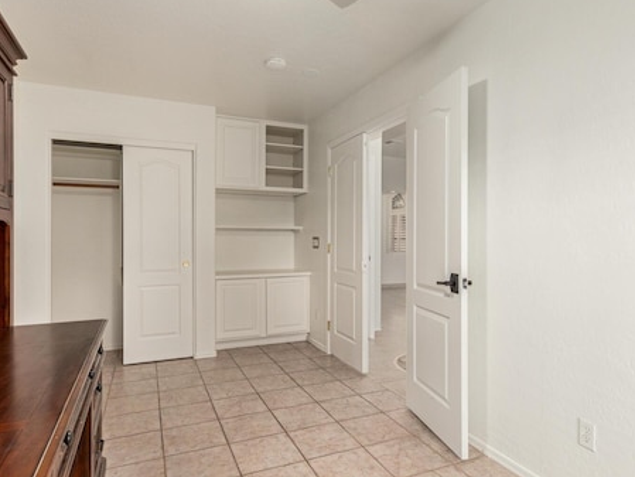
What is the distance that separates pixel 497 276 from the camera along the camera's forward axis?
218 cm

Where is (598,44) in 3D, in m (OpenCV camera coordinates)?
(1.18, -0.81, 1.69)

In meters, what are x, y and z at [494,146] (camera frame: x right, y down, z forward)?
(0.95, -0.50, 2.19)

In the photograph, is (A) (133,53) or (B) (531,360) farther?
(A) (133,53)

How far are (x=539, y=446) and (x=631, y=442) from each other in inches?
17.9

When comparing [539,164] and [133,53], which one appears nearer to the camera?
[539,164]

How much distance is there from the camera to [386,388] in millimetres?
3299

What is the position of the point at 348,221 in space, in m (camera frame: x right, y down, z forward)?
(0.29, -0.16, 3.77)

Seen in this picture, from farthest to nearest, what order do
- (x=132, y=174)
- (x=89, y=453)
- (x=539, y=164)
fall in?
(x=132, y=174)
(x=539, y=164)
(x=89, y=453)

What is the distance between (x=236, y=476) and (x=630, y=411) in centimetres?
180

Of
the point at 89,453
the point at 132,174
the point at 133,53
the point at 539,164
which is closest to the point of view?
the point at 89,453

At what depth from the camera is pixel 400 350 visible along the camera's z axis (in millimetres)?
4422

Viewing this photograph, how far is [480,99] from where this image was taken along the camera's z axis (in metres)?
2.28

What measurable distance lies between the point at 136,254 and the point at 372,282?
8.84 ft

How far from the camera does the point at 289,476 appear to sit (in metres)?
2.10

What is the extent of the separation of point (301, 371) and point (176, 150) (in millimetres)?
2398

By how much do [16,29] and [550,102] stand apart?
10.2ft

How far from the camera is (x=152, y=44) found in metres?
2.77

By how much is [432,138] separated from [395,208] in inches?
249

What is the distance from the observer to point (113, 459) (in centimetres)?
227

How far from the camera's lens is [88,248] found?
4.20 metres

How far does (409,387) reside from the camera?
2.82 meters

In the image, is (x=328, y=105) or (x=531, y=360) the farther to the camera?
(x=328, y=105)
